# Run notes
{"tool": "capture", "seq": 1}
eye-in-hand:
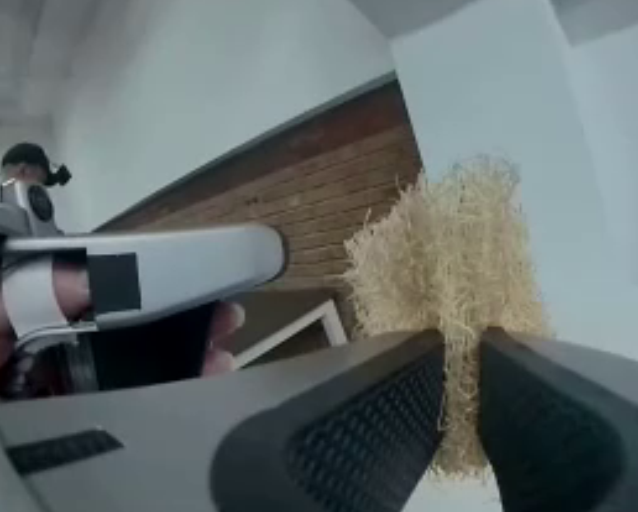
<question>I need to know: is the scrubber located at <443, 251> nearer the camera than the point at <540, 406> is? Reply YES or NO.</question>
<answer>NO</answer>
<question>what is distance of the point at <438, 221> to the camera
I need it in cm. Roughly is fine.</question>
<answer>11 cm</answer>
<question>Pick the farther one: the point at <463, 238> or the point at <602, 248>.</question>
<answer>the point at <602, 248></answer>
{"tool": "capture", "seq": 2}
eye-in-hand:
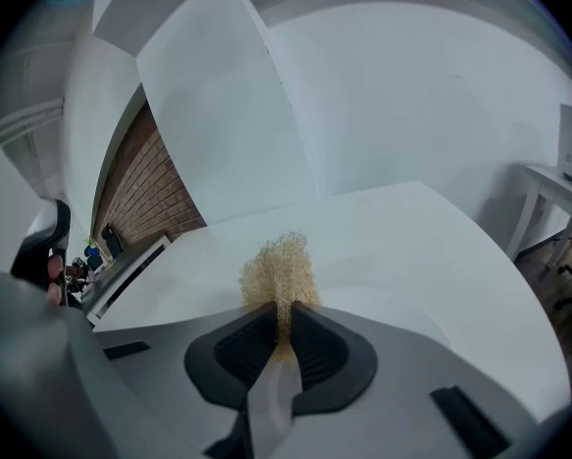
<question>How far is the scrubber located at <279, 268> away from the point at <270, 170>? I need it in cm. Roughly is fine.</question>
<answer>27 cm</answer>
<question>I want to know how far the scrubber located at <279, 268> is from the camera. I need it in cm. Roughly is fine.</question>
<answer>11 cm</answer>
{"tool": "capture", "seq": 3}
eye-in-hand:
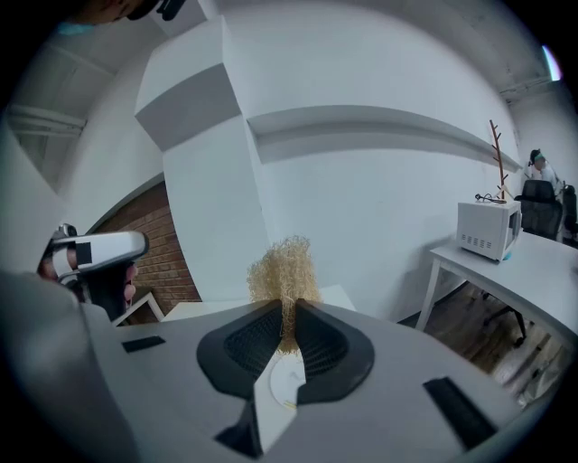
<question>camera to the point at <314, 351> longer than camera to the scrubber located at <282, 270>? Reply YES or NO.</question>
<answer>NO</answer>
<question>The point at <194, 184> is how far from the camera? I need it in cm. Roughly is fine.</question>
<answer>42 cm</answer>
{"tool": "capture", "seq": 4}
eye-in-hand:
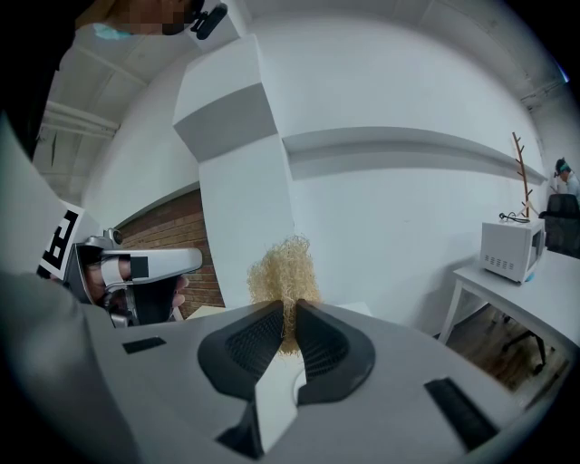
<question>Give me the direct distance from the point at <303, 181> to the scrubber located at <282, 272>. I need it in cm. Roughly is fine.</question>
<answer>55 cm</answer>
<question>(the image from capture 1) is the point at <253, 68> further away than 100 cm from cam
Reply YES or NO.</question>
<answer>YES</answer>
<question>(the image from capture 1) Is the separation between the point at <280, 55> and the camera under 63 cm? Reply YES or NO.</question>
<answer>NO</answer>
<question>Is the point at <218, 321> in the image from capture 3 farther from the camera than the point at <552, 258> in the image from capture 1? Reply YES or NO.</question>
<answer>NO</answer>
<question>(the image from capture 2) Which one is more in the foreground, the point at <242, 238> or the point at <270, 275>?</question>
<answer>the point at <270, 275></answer>
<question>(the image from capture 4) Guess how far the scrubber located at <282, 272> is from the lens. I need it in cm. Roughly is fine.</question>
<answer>11 cm</answer>
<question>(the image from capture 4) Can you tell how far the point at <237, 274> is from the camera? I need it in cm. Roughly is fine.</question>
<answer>53 cm</answer>
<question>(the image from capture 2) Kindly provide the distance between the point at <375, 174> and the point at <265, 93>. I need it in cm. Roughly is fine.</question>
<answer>37 cm</answer>
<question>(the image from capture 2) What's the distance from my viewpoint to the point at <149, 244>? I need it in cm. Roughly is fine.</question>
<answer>76 cm</answer>
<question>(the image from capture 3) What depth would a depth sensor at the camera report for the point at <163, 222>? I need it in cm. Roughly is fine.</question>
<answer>61 cm</answer>
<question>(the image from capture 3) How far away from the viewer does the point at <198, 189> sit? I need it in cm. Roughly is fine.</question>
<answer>43 cm</answer>
